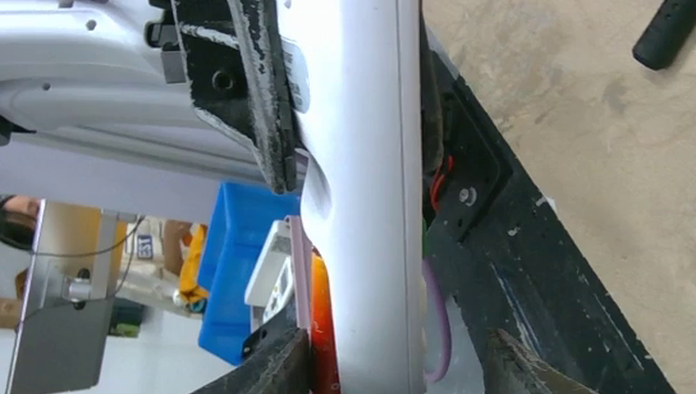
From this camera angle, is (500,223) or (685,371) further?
(500,223)

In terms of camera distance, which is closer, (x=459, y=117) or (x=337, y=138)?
(x=337, y=138)

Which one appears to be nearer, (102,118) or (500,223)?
(500,223)

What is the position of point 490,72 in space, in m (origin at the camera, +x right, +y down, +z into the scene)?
(0.106, -0.092, 0.410)

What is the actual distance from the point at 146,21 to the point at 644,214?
0.272 m

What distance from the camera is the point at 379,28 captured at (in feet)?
0.295

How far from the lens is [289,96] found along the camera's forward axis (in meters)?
0.109

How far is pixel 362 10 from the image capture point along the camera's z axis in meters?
0.089

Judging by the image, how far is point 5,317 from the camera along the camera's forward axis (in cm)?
274.6

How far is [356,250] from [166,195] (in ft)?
2.718

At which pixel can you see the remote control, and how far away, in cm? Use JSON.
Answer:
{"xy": [357, 120], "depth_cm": 9.6}

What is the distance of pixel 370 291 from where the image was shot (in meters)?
0.108

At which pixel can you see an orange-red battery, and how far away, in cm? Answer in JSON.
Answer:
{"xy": [324, 333], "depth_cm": 13.0}

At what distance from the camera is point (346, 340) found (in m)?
0.116

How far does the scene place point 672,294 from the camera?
0.230m

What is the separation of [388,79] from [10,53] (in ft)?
1.053

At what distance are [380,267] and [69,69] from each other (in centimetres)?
31.1

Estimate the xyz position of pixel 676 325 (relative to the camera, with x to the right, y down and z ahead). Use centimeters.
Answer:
(14.3, 5.6, 22.5)

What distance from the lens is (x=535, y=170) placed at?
1.110 feet
